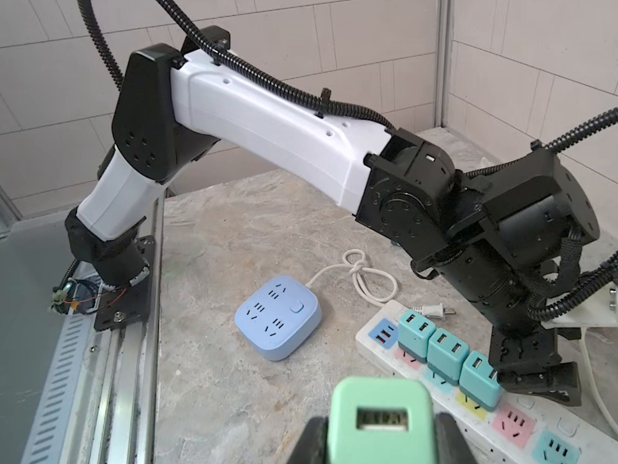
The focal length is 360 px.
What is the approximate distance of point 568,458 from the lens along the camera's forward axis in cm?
32.1

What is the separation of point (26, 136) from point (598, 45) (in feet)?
3.39

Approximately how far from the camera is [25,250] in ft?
2.56

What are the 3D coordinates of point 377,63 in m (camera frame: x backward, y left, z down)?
(-0.874, -0.172, -0.387)

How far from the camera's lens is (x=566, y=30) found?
1.741ft

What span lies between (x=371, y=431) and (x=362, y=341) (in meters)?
0.39

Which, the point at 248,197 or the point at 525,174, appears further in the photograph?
the point at 248,197

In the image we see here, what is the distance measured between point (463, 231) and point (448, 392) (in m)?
0.21

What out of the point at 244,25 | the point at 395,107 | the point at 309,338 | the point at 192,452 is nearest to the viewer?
the point at 192,452

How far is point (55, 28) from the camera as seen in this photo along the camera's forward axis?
2.385 ft

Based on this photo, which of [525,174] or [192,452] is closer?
[525,174]

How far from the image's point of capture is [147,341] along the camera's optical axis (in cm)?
56.0

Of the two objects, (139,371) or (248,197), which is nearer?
(139,371)

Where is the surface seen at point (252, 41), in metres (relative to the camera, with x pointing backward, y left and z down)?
(-0.799, 0.113, -0.376)

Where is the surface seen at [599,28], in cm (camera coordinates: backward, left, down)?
(-47.6, -44.0, -28.8)

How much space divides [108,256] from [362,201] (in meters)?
0.45

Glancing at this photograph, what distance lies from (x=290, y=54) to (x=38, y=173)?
561 mm

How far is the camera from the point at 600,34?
47.8 cm

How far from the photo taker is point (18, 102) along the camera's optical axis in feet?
2.55

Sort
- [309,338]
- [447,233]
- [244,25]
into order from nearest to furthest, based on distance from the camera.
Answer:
1. [447,233]
2. [309,338]
3. [244,25]

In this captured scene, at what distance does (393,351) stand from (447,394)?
7.8 centimetres

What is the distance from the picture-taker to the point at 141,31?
0.75 m

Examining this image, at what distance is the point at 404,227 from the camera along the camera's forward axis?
28.4 centimetres
